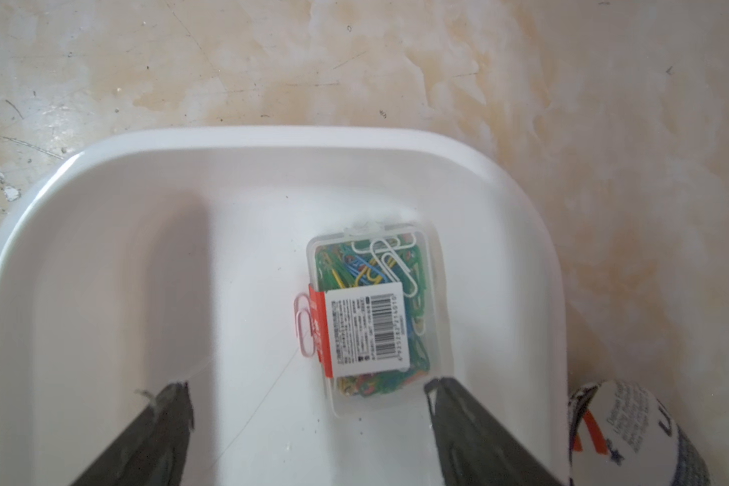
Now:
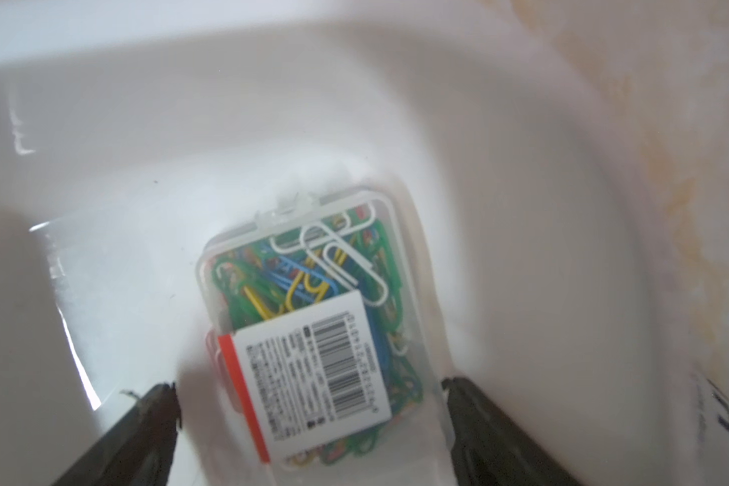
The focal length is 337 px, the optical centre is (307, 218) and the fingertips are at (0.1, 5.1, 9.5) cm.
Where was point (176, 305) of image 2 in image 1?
[283, 271]
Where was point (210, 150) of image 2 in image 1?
[321, 184]
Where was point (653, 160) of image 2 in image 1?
[626, 240]
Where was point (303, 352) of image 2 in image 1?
[363, 312]
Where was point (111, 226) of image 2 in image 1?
[252, 215]
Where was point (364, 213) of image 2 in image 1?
[409, 239]
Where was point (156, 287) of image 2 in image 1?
[272, 259]
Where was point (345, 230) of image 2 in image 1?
[396, 247]
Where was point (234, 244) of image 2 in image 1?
[329, 242]
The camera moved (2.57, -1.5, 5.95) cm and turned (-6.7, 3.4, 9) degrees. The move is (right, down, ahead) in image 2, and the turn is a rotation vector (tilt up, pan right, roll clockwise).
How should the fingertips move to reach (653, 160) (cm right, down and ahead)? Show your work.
Same point in image 1: (626, 240)
Lens distortion: small
With the camera's turn undone = (626, 240) rotated by (6.7, -3.4, -9) degrees = (589, 154)
Disparity in x = 589 - 653 = -64 px
Pixels from centre = 589 - 307 = 282 px
Depth = (focal length * move right - pixels from centre * move ahead) / disparity = (337 * 2.57 - 282 * 5.95) / (-64) = (866.09 - 1677.9) / (-64) = -811.81 / (-64) = 12.7 cm
Right of the camera ~ 13.1 cm
Down from the camera ~ -2.0 cm
From the fingertips = (right, down, depth) - fingertips = (13.1, -2.0, 12.7) - (0.1, 5.1, 9.5) = (13.0, -7.1, 3.2) cm
Between the fingers? no
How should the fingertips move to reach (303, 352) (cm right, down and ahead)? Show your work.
Same point in image 1: (363, 312)
Lens distortion: small
With the camera's turn undone = (363, 312) rotated by (6.7, -3.4, -9) degrees = (352, 262)
Disparity in y = 262 - 352 = -90 px
Pixels from centre = 262 - 218 = 44 px
Depth = (focal length * move down - pixels from centre * move ahead) / disparity = (337 * (-1.5) - 44 * 5.95) / (-90) = (-505.5 - 261.8) / (-90) = -767.3 / (-90) = 8.5 cm
Right of the camera ~ -0.1 cm
Down from the camera ~ 3.2 cm
From the fingertips = (right, down, depth) - fingertips = (-0.1, 3.2, 8.5) - (0.1, 5.1, 9.5) = (-0.2, -1.9, -1.0) cm
Between the fingers? no
